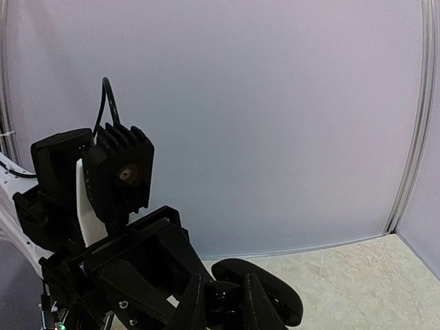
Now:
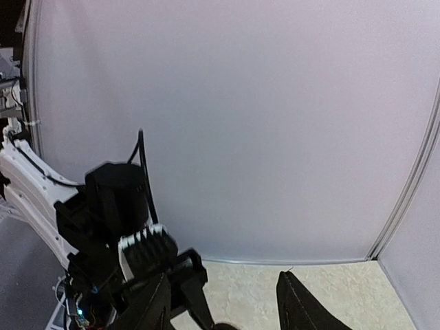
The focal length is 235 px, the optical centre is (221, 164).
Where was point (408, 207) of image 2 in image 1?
[419, 168]
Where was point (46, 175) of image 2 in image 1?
[8, 169]
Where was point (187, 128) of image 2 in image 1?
[160, 110]
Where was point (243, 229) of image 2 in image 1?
[242, 218]
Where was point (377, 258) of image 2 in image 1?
[395, 231]
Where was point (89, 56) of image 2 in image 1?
[54, 54]
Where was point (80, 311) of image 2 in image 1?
[63, 327]
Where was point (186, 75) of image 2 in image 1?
[152, 54]
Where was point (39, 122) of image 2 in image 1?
[14, 132]
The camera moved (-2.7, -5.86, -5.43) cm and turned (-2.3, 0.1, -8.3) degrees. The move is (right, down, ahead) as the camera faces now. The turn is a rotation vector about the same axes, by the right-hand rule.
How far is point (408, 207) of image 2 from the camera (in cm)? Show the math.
Same point in image 1: (419, 168)
Lens distortion: too large to triangulate
Estimated depth ≈ 52.8 cm
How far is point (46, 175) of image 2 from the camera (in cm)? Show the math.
Same point in image 1: (8, 169)
Lens distortion: too large to triangulate
Estimated depth ≈ 28.8 cm
